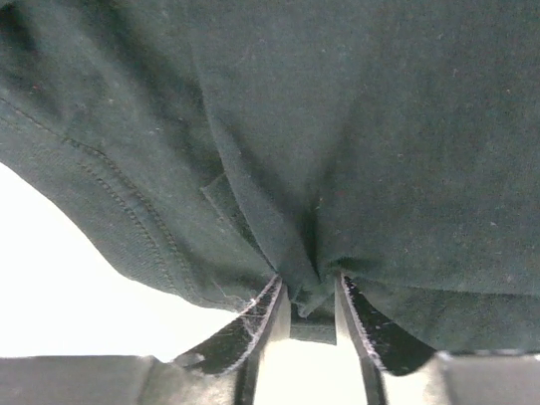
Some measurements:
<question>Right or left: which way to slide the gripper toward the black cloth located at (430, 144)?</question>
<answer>right</answer>
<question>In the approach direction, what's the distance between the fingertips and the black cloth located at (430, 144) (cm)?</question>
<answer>approx. 1.7 centimetres</answer>
